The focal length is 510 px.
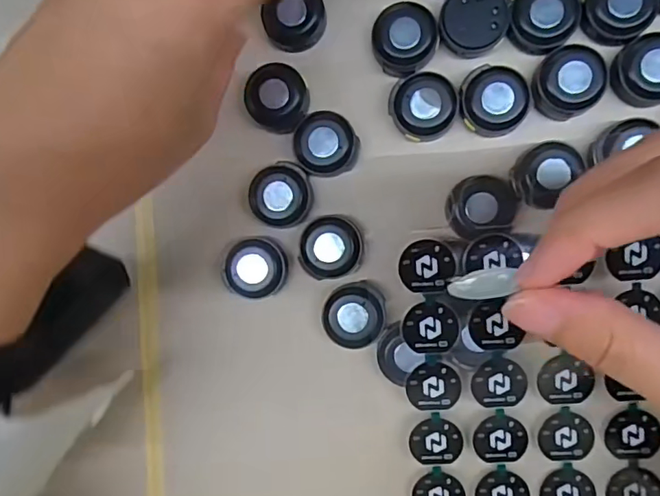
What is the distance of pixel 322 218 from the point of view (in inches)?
9.52

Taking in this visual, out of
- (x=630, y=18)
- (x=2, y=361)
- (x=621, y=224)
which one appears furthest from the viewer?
(x=630, y=18)

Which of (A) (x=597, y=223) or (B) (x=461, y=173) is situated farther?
(B) (x=461, y=173)

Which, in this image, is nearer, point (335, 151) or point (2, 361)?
point (2, 361)

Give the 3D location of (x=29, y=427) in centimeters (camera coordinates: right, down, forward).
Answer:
(-11.0, 6.6, 18.8)

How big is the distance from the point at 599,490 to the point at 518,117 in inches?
6.75

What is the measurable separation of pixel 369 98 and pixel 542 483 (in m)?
0.195

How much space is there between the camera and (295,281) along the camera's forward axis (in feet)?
0.820

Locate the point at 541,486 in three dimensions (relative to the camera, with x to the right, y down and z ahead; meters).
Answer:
(0.097, 0.109, 0.235)

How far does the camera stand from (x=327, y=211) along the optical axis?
245 mm

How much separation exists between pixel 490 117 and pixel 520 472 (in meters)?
0.161

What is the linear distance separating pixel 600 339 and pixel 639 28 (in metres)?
0.156

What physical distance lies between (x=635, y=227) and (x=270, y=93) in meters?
0.164

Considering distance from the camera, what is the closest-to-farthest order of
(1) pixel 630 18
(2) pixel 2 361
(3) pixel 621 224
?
1. (3) pixel 621 224
2. (2) pixel 2 361
3. (1) pixel 630 18

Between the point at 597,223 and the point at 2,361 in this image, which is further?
the point at 2,361

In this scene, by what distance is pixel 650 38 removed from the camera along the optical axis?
22.0cm

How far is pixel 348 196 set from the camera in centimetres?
24.4

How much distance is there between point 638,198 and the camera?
122 millimetres

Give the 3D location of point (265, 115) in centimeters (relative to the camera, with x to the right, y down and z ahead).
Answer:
(-3.0, -6.2, 24.0)

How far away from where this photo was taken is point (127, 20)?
0.483ft

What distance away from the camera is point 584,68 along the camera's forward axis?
21.9 centimetres

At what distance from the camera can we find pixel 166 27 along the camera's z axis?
0.147 meters

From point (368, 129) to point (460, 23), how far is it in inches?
2.38
